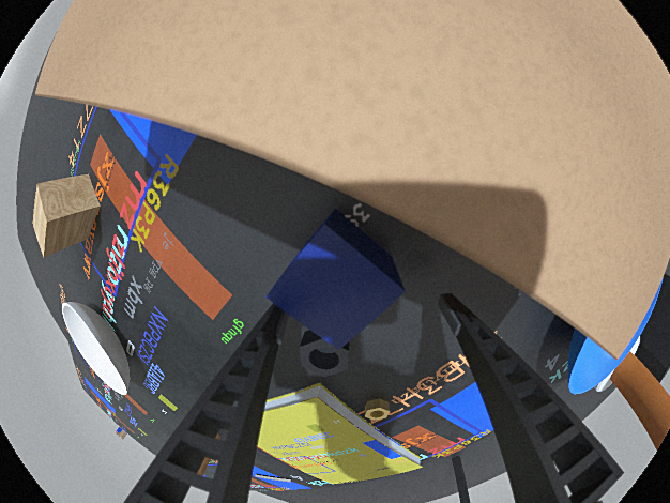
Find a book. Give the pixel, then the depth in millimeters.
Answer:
(330, 439), 148 millimeters

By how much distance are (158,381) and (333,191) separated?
264 mm

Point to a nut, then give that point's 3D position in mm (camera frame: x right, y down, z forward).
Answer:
[320, 357], at (-8, 62, 126)

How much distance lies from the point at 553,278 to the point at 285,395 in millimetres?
175

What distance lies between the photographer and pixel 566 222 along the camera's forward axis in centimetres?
2.1

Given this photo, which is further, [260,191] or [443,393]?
[443,393]

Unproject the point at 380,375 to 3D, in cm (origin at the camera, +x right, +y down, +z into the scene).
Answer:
(2.9, 7.9, 13.4)

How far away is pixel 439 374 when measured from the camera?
0.429ft

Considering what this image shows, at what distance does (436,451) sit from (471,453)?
2.461m

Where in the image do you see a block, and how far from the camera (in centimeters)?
[338,282], 7.7 centimeters

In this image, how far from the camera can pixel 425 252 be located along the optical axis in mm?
106

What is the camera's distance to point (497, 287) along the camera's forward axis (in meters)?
0.108

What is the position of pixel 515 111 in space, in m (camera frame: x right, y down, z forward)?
(0.021, -0.016, 0.018)

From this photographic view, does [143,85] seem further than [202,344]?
No

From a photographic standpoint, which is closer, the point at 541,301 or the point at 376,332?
the point at 541,301

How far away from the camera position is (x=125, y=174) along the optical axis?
108mm

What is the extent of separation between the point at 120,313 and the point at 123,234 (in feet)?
0.292

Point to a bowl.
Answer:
(94, 349)

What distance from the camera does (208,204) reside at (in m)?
0.109

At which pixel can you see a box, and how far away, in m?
[425,119], 0.020 m

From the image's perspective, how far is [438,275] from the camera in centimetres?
10.9

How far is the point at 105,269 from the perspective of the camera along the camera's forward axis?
13.6 cm
